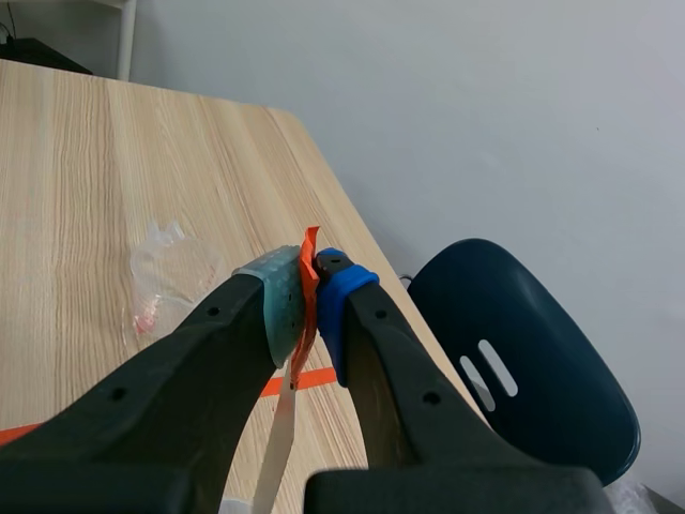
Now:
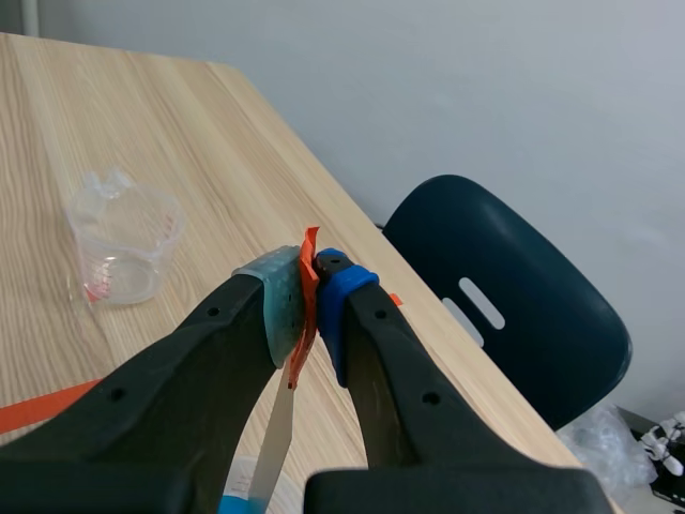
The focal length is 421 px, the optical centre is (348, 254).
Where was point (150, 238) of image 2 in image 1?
[195, 278]
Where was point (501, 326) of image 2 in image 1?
[514, 393]
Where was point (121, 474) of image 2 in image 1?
on the gripper
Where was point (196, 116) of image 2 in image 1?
[251, 162]
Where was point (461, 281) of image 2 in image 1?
[481, 342]
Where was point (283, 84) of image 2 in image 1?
[337, 128]
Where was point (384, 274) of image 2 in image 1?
hidden
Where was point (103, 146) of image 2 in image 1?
[167, 187]
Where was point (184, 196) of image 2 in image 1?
[230, 240]
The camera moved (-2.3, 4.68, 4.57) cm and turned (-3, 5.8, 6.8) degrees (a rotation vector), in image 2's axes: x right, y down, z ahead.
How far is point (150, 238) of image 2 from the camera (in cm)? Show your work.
In image 1: (195, 278)
Lens distortion: small
Corrected for the turn = (195, 278) rotated by (3, -5.8, -6.8) degrees = (148, 278)
Shift in y = 278 - 238 = 40 px
Pixels from centre = 278 - 254 = 24 px
Depth = (focal length * move down - pixels from centre * move ahead) / shift = (421 * 4.68 - 24 * 4.57) / 40 = (1970.28 - 109.68) / 40 = 1860.6 / 40 = 46.5 cm
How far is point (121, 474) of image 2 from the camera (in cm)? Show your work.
In image 1: it moves with the camera, so can't triangulate
Estimated depth ~ 4.3 cm
